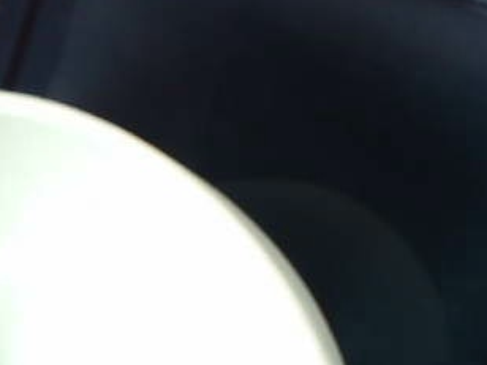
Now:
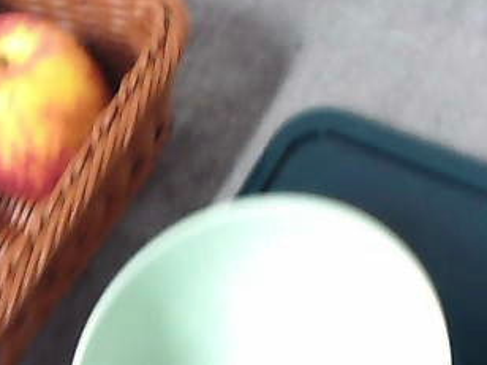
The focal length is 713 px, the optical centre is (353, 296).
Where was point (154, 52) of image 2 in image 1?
out of view
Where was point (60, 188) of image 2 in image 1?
out of view
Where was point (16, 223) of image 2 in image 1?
out of view
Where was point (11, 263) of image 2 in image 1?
out of view
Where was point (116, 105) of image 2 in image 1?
out of view
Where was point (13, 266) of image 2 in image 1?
out of view
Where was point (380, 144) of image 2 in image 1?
out of view
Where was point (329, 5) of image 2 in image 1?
out of view
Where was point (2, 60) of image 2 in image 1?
out of view
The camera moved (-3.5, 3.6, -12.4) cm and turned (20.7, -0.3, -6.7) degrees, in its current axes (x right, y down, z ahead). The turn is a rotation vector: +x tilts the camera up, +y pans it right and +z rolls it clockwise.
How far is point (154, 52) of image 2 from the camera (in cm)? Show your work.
In image 1: out of view, so can't triangulate
Depth by eye ≈ 28.8 cm
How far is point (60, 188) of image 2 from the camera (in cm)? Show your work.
In image 1: out of view, so can't triangulate
Depth by eye ≈ 27.8 cm
